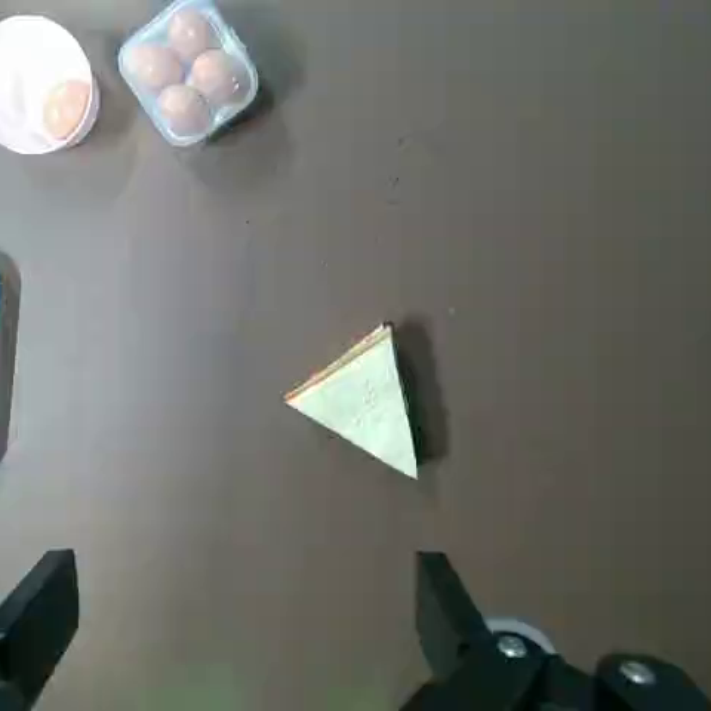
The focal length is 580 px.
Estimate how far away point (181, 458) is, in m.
0.613
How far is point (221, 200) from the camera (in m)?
0.562
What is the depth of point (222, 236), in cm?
56.8
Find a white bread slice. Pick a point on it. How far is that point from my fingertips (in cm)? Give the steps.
Where the fingertips would meet: at (250, 559), depth ≈ 15.6 cm
White bread slice: at (354, 396), depth ≈ 53.8 cm
Forward = object depth - fingertip depth = 53.8 - 15.6 = 38.2 cm
Right of the fingertips ≈ 7.7 cm
Down from the fingertips ≈ -1.9 cm
Distance = √(forward² + right² + down²) = √(38.2² + 7.7² + (-1.9)²) = 39.0 cm
